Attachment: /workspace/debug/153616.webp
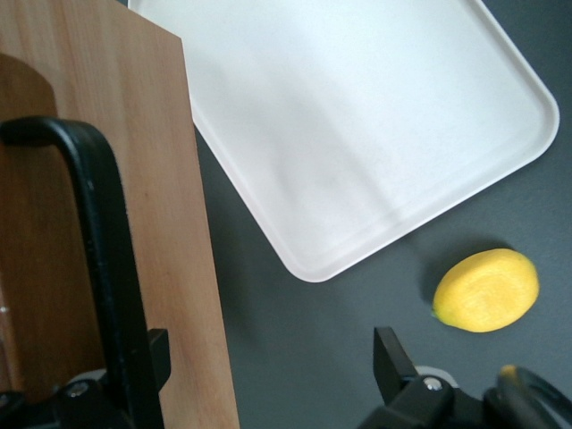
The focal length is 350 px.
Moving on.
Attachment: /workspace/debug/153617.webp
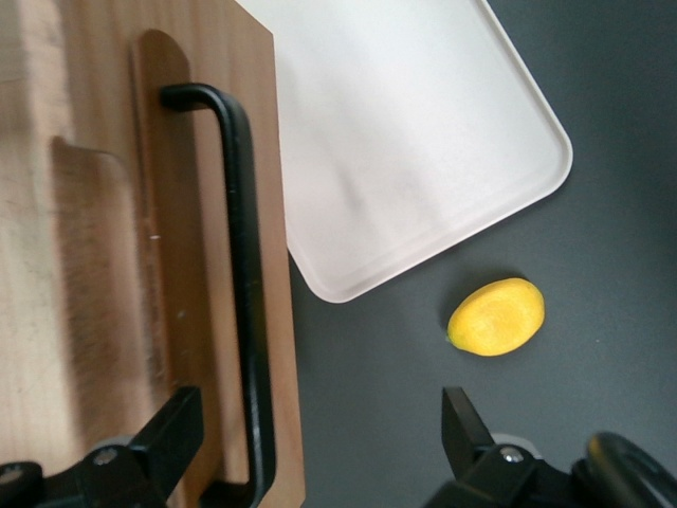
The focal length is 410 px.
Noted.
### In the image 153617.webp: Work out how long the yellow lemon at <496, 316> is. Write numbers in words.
nine centimetres

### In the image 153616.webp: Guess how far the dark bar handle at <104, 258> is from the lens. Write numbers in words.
ten centimetres

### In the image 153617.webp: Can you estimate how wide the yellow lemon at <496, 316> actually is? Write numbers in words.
six centimetres

